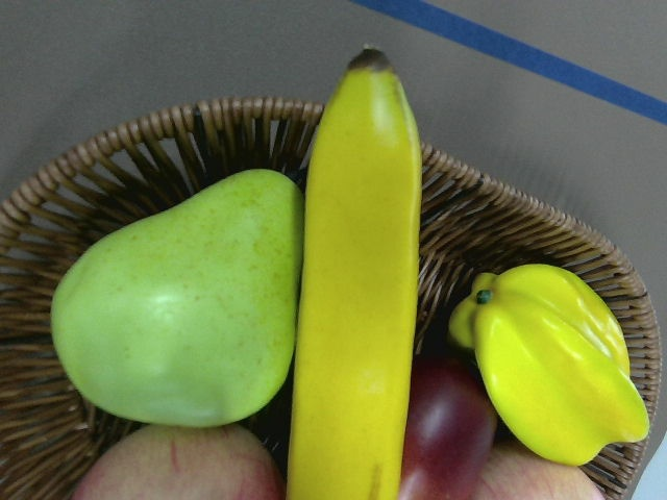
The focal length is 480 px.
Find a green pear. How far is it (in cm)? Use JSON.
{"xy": [174, 311], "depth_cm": 13.1}
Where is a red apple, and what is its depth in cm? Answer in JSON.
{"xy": [161, 463], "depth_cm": 15.8}
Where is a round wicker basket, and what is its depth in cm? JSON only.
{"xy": [140, 167], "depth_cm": 15.6}
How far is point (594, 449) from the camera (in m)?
0.211
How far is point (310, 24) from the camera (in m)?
0.189
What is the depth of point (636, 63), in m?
0.235
